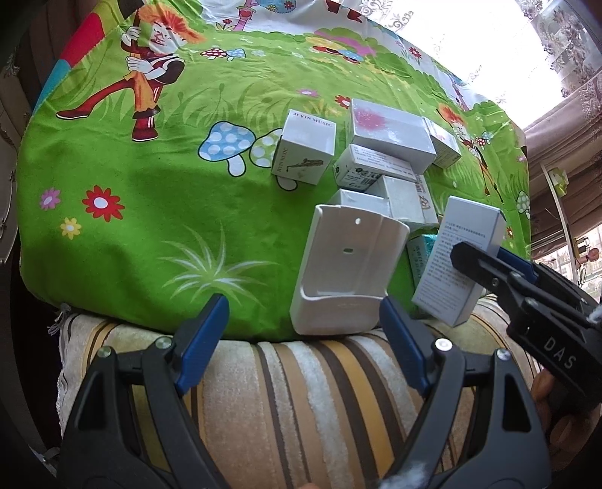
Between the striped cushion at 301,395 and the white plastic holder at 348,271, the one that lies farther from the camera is the white plastic holder.
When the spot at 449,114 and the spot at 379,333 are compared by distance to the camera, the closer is the spot at 379,333.
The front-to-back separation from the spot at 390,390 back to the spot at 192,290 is 3.6 cm.
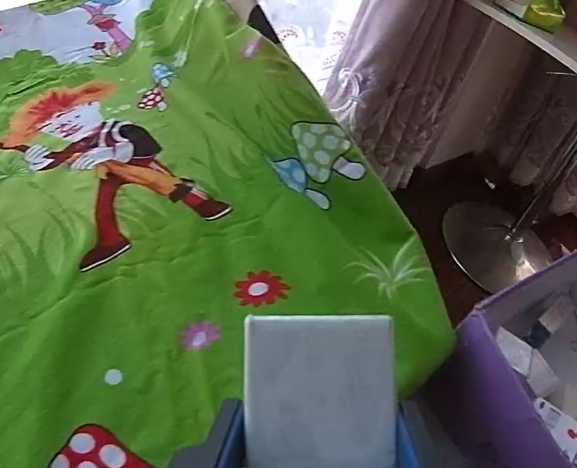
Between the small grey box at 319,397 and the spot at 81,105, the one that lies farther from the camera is the spot at 81,105.
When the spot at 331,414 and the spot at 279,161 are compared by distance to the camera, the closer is the spot at 331,414.
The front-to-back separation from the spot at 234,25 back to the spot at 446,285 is 77.4 cm.
